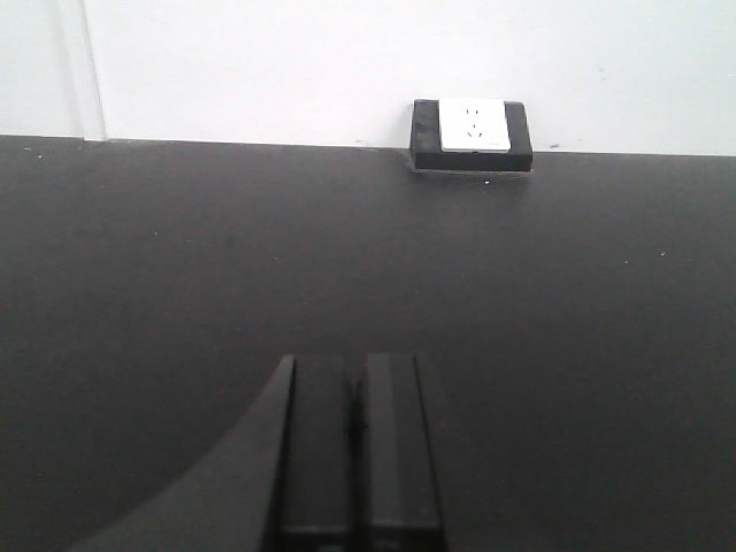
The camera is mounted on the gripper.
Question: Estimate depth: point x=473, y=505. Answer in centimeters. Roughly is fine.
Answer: Roughly 7cm.

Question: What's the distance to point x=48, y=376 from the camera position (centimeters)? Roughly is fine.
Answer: 36cm, roughly.

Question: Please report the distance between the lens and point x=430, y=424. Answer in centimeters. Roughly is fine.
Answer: Point x=430, y=424 sits about 9cm away.

